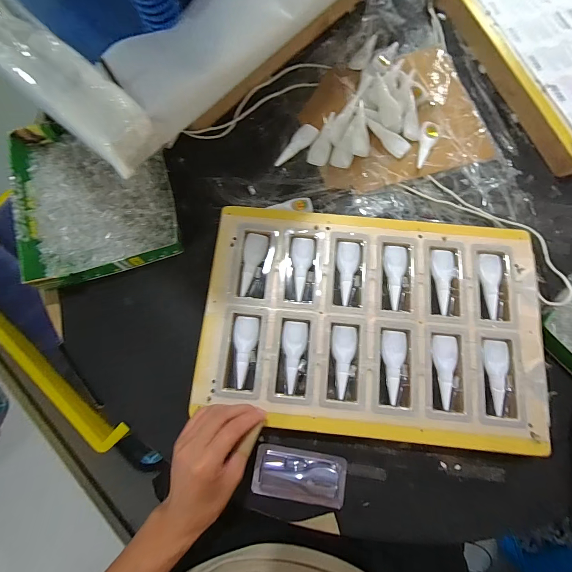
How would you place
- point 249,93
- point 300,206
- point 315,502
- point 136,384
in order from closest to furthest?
point 315,502, point 300,206, point 249,93, point 136,384

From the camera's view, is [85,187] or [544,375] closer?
[544,375]

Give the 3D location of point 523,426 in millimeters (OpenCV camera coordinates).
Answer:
(274, 161, 360)

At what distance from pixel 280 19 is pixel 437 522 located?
61.8 centimetres

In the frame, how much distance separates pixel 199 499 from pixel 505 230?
0.485 metres

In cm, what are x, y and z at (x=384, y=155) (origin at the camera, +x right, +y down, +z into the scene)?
(15.1, -19.9, 47.7)

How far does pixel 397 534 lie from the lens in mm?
373

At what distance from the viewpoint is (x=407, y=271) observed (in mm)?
409

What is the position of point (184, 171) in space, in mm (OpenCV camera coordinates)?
(-156, -175, 481)

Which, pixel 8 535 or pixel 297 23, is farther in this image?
pixel 8 535

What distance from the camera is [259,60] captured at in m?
0.366

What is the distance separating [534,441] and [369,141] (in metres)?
0.443

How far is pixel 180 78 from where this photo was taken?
0.335m

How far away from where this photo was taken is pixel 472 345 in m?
0.382

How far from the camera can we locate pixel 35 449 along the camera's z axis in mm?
579

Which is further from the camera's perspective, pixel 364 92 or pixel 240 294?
pixel 364 92

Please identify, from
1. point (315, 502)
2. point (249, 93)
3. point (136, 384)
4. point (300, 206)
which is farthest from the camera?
point (136, 384)

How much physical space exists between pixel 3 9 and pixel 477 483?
77.8 centimetres

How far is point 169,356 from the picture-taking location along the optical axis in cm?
63.0

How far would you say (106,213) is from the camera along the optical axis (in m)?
0.454

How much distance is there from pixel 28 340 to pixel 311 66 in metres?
0.756

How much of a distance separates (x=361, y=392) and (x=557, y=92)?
537 mm

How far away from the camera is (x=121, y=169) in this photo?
33.1 cm
